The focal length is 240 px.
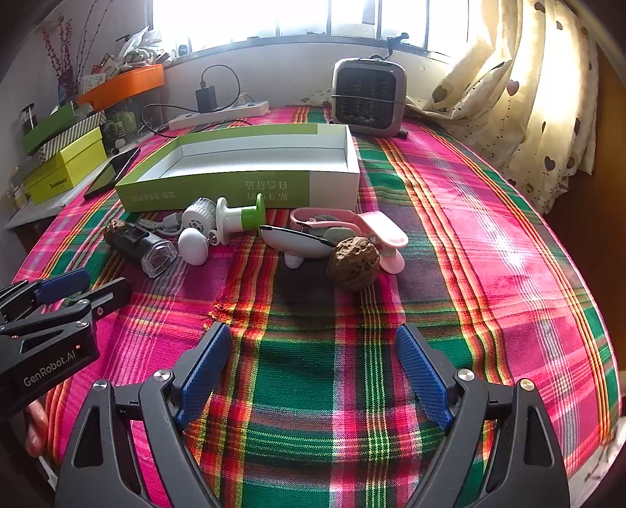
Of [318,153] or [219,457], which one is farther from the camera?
[318,153]

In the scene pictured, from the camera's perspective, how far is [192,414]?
2.46 inches

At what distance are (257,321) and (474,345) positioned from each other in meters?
0.125

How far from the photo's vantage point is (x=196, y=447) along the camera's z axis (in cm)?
7.6

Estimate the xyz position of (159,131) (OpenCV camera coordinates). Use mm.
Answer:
(-411, -354, 487)

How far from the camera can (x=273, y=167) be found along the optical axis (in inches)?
9.89

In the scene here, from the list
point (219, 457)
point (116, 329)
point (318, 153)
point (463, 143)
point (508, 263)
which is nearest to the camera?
point (219, 457)

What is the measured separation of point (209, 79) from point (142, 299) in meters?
0.706

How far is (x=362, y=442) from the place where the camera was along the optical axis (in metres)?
0.080

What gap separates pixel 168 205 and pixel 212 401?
0.181 m

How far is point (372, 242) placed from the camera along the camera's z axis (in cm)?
14.4

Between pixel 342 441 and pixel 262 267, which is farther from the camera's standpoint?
pixel 262 267

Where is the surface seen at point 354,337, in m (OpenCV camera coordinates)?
(0.022, 0.039, 0.118)

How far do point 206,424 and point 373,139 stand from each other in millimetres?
395

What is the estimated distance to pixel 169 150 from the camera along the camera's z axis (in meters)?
0.262

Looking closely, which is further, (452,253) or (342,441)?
(452,253)

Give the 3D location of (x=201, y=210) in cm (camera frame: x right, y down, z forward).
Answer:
(-7.8, -3.7, 15.7)

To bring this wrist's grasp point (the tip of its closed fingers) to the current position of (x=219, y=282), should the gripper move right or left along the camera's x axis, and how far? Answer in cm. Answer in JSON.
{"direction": "left", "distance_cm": 5.9}

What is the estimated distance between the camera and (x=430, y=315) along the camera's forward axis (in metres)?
0.125

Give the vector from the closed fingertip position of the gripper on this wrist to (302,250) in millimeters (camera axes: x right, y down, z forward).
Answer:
(-6, -43, 3)

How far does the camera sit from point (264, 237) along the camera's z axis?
0.137 m

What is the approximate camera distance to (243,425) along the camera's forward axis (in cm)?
8.6

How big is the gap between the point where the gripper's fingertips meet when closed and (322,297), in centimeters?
1.8

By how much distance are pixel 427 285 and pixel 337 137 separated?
224 mm

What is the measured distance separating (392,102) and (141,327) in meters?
0.395

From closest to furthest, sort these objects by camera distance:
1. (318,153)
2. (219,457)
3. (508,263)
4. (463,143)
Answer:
(219,457)
(508,263)
(318,153)
(463,143)

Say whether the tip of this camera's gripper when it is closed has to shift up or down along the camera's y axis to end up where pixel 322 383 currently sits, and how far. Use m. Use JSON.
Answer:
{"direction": "down", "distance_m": 0.020}
